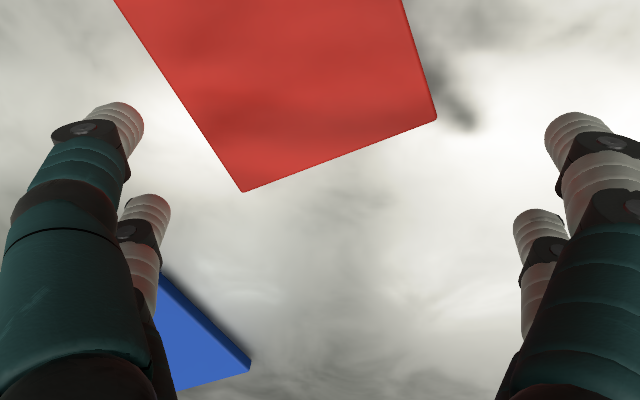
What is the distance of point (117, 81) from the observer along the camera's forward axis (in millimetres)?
172

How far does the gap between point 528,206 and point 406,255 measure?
0.068m

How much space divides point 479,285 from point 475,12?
0.152 m

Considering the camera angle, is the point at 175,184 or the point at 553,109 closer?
the point at 553,109

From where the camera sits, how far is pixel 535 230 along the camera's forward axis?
0.421 ft

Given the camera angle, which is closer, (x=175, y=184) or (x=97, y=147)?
(x=97, y=147)

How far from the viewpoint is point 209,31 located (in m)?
0.148

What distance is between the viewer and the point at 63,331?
4.7 cm

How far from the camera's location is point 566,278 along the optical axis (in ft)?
0.199

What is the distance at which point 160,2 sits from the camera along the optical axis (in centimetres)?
14.3

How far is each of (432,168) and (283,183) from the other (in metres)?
0.075

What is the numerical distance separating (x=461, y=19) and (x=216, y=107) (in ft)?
0.350

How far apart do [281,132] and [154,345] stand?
10.4 cm

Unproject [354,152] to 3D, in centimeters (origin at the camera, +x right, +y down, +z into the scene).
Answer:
(1.7, -2.3, 18.3)

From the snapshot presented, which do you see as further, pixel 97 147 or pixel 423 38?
pixel 423 38

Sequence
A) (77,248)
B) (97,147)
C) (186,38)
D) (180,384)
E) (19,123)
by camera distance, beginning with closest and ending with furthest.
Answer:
(77,248)
(97,147)
(186,38)
(19,123)
(180,384)

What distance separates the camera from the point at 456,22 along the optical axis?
0.149 m

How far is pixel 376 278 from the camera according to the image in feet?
0.751

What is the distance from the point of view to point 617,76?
0.510ft

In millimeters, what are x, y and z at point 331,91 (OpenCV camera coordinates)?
(5, -45, 157)

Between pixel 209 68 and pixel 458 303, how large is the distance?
19.5cm

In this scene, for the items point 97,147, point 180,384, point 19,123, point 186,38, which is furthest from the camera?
point 180,384

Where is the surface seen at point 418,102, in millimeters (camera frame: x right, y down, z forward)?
(41, -41, 157)
